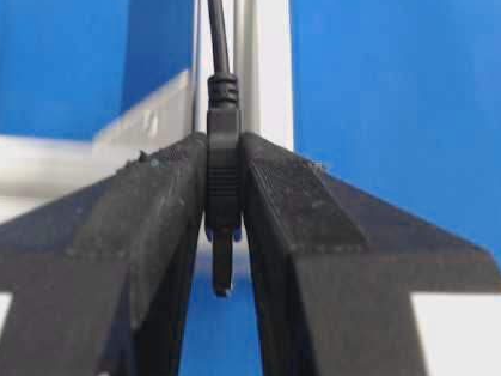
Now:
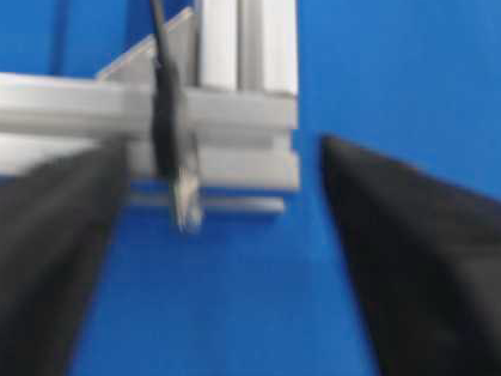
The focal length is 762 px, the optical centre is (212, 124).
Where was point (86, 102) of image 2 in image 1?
[82, 172]
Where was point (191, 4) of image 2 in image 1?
[190, 68]
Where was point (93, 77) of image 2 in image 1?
[92, 141]
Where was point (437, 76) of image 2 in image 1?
[432, 141]
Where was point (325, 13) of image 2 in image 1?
[321, 78]
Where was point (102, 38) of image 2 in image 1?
[99, 105]
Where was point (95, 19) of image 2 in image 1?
[92, 85]
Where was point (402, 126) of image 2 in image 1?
[398, 192]
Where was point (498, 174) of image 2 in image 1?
[495, 240]
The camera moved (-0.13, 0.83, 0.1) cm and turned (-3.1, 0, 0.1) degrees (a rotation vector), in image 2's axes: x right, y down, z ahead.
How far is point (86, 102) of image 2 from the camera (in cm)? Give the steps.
In image 1: (82, 172)
Lens distortion: small
With the camera's turn undone = (82, 172) rotated by (3.1, 0, -0.1) degrees = (82, 131)
Shift in y = 131 - 102 = 29 px
Pixels from centre = 131 - 124 = 7 px
Depth = (focal length * move down - pixels from centre * move ahead) / shift = (762 * 0.83 - 7 * 0.1) / 29 = (632.46 - 0.7) / 29 = 631.76 / 29 = 21.8 cm
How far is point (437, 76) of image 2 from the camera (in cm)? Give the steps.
In image 1: (432, 141)
Lens distortion: small
With the camera's turn undone = (432, 141) rotated by (3.1, 0, -0.1) degrees = (432, 99)
Shift in y = 99 - 76 = 23 px
Pixels from centre = 99 - 124 = -25 px
Depth = (focal length * move down - pixels from centre * move ahead) / shift = (762 * 0.83 - (-25) * 0.1) / 23 = (632.46 - (-2.5)) / 23 = 634.96 / 23 = 27.6 cm
